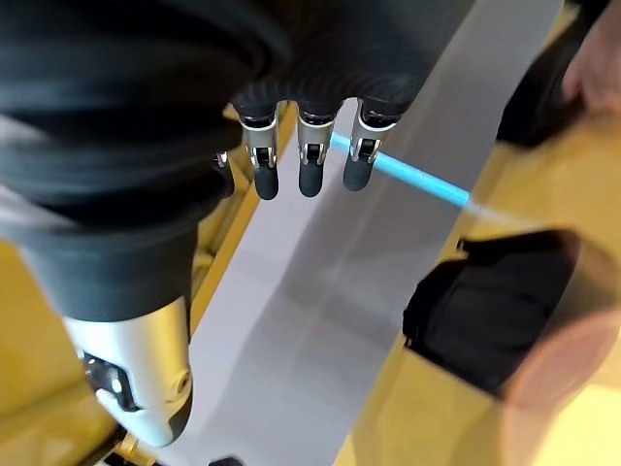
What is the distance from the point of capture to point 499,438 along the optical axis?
19.5cm

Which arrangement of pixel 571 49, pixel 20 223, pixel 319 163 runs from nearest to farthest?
pixel 20 223 → pixel 319 163 → pixel 571 49

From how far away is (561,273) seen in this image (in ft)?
0.63

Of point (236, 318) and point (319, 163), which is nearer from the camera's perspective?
point (319, 163)

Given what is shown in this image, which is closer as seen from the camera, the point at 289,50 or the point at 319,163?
the point at 289,50

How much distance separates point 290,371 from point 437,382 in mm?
462

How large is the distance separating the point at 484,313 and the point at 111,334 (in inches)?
11.00

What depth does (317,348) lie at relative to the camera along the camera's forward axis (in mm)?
695

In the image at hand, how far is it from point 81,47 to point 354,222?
0.70m

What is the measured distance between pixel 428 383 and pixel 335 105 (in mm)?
277

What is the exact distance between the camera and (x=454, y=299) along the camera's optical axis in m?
0.32

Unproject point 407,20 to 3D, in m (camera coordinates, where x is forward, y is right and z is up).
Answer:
(0.067, 0.024, 0.050)

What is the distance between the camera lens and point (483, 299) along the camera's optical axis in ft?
0.88

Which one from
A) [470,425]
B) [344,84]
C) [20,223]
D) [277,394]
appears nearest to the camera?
[20,223]

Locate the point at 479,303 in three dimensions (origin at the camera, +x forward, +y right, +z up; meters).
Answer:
(0.271, 0.162, -0.049)

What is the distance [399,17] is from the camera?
6.7cm

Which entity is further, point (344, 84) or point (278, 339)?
point (278, 339)

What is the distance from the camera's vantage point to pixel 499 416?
0.20 m

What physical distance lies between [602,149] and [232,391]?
73.6 cm

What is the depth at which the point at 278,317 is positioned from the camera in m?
0.72

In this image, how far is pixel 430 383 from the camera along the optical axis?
0.967ft

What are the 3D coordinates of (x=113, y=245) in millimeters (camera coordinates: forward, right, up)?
(51, -31, 0)

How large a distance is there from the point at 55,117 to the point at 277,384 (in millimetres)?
733
